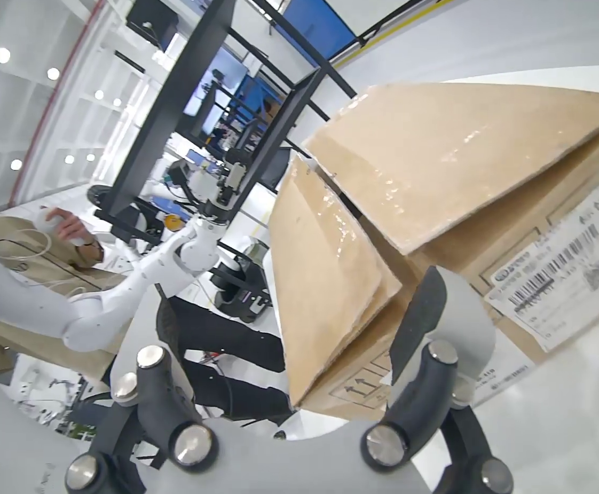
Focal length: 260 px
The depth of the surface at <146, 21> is 2.930 m.
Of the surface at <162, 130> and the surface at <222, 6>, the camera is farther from the surface at <162, 130>.
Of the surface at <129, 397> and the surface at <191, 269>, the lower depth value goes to the surface at <129, 397>.
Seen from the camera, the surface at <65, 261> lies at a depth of 0.798 m.
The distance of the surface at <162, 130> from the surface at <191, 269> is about 0.531 m.
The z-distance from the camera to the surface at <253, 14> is 3.049 m.
